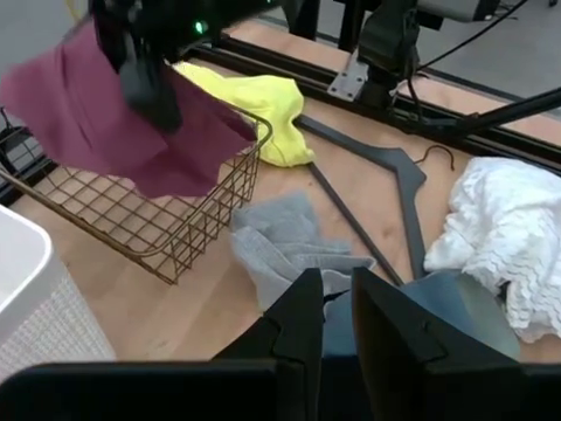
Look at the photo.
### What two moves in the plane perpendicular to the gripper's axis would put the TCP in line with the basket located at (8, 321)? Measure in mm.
Move the gripper 174 millimeters left and 73 millimeters down.

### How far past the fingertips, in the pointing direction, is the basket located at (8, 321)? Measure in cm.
Close to 8.0 centimeters.

